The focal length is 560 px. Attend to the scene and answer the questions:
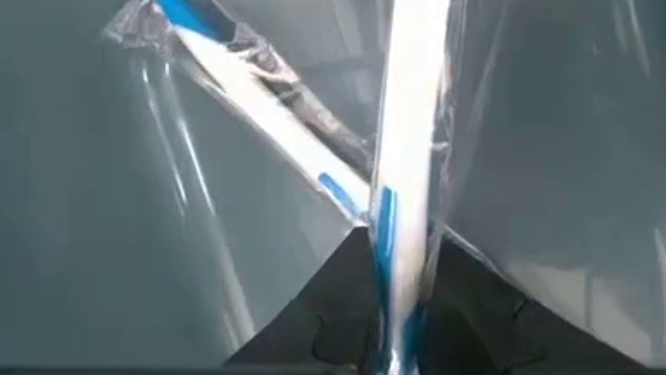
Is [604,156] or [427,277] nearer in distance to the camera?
[427,277]

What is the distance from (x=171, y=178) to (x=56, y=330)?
0.043 m

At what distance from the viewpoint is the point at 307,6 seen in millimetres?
120

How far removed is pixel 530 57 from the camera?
11.1 centimetres

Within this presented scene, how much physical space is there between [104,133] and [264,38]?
4.5cm

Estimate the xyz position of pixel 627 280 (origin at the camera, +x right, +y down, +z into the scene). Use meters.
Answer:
(0.062, 0.020, 0.118)

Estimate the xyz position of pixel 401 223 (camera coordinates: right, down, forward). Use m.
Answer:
(0.011, 0.006, 0.093)

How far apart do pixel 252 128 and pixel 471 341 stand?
7.7 cm

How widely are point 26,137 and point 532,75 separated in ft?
0.347

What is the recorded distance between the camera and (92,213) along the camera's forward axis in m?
0.129

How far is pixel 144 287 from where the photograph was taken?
13.6 cm

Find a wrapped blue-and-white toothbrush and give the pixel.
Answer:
(418, 54)

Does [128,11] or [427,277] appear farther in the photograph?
[128,11]

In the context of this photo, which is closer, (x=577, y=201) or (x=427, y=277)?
(x=427, y=277)

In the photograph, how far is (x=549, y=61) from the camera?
0.111m

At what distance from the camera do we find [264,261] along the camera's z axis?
14.0 cm

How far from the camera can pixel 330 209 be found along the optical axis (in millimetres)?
129

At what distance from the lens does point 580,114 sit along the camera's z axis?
0.369 ft
